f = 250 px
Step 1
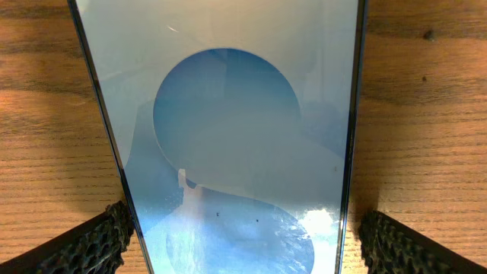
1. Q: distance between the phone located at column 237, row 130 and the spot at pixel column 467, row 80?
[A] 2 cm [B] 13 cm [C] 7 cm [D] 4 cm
C
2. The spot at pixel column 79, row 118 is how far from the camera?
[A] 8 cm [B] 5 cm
A
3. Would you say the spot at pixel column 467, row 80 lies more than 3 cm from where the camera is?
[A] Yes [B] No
A
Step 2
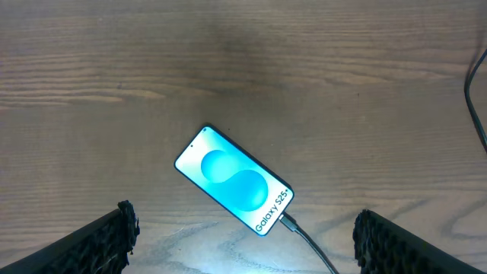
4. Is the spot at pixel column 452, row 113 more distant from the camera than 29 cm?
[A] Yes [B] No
A
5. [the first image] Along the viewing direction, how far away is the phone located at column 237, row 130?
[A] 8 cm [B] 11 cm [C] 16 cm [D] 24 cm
A
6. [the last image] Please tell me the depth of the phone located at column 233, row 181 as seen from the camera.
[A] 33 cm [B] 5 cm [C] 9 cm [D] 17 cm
A
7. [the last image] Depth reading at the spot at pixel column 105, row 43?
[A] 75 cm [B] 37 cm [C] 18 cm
B
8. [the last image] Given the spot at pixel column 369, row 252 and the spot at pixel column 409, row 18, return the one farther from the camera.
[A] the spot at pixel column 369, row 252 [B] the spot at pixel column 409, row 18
B
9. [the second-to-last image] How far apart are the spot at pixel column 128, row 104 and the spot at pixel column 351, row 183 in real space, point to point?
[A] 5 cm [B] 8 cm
B
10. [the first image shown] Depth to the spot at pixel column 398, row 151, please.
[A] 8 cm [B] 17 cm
A
